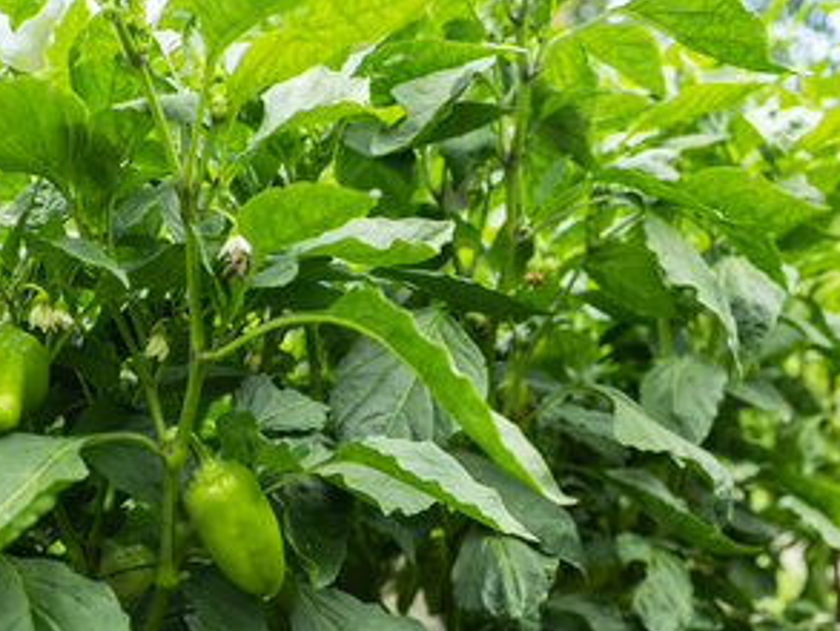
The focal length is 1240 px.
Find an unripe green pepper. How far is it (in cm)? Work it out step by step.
Pixel: (236, 526)
Edges: (204, 463), (273, 595)
Apparent size = √((273 - 204)² + (595 - 463)²) = 149 px
Real size ≈ 7.9 cm
Distance from the camera = focal length · real size / apparent size = 1240 · 7.9 / 149 = 65.7 cm
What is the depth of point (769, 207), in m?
0.80
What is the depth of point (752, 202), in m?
0.80
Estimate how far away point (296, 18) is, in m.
0.62
